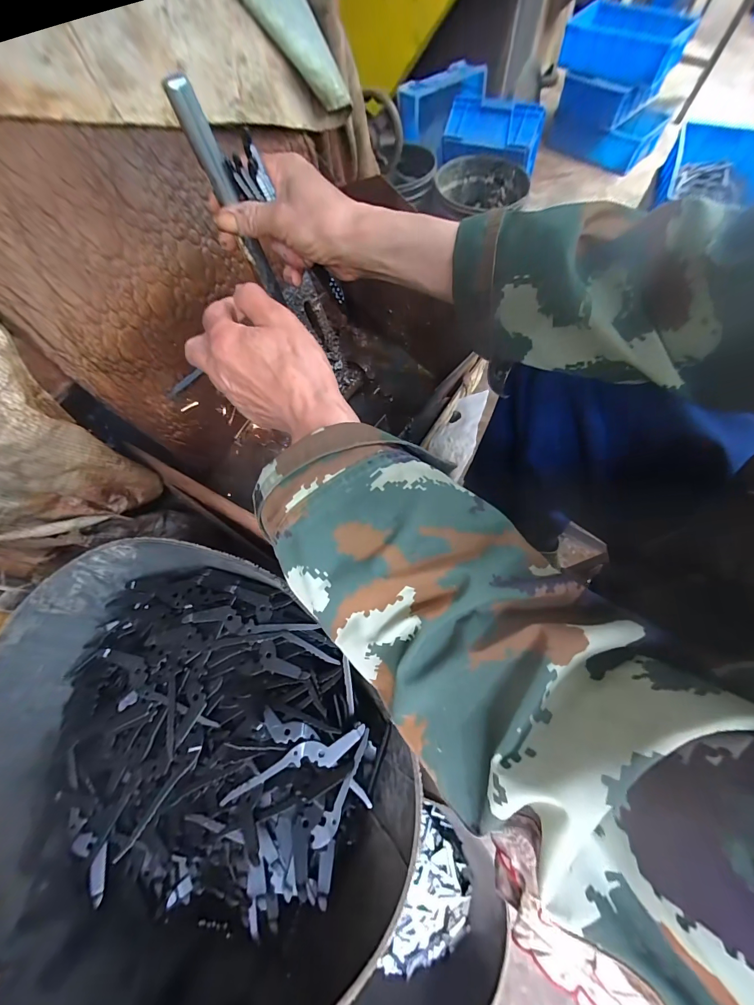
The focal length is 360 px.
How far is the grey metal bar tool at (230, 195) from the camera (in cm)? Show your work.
Edge pixels: (171, 74), (275, 300)
Actual size across the view ~ 22.3 cm
Size in pixels = sqrt((275 - 171)**2 + (300 - 74)**2) = 249 px
Depth = focal length * actual size / size in pixels = 360 * 22.3 / 249 = 32.2 cm
